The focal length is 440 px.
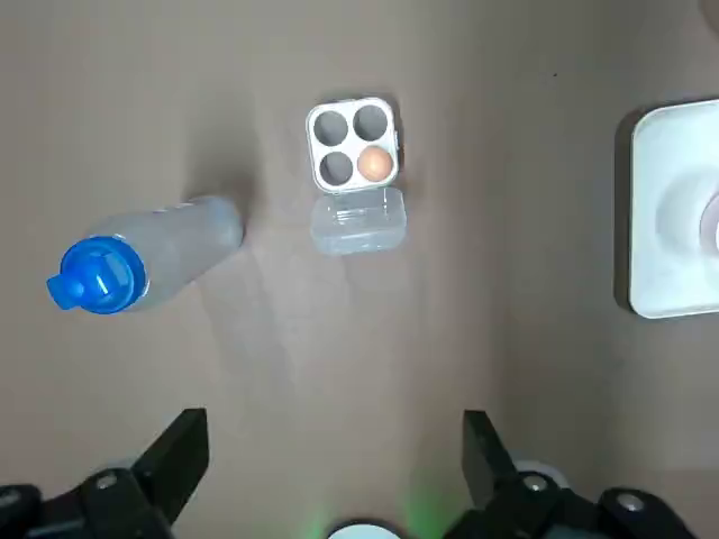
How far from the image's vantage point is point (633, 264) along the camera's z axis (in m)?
0.57

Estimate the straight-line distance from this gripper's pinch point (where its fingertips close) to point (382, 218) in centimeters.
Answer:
34.0

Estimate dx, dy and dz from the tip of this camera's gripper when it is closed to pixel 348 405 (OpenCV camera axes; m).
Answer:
(-0.010, 0.139, 0.478)

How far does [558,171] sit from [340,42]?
30.9cm

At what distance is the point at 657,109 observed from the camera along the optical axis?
20.22 inches

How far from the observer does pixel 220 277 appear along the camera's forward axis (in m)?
0.59

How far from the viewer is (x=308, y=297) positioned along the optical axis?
595mm

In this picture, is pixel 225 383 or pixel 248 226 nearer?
pixel 248 226

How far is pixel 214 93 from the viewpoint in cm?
53.3

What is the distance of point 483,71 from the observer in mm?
515

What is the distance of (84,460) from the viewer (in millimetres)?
672

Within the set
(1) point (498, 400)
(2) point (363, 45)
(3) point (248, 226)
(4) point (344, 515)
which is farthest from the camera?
(4) point (344, 515)

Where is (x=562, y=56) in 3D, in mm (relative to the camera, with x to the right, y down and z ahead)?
(236, -258, 508)

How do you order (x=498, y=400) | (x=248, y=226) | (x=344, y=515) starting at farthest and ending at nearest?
(x=344, y=515) → (x=498, y=400) → (x=248, y=226)

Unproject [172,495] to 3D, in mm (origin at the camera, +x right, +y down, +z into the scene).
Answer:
(-51, 59, 116)

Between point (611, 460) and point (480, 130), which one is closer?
point (480, 130)

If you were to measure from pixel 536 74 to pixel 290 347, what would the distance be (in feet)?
1.54

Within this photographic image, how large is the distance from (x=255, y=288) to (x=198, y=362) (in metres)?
0.14

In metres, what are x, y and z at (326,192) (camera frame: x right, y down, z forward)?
(-0.044, -0.105, 0.550)

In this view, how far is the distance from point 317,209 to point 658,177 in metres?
0.43

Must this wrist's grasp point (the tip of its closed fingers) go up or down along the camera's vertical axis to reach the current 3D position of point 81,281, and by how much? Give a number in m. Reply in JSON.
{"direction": "up", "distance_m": 0.046}

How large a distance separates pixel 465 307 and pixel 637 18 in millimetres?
392

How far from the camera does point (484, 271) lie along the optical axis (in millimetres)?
577

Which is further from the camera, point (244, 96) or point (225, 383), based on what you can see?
point (225, 383)

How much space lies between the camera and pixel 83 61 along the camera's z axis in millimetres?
528

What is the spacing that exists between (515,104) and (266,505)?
0.68 m

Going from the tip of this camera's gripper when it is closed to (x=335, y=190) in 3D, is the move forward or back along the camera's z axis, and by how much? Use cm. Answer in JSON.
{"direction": "forward", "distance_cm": 36.9}
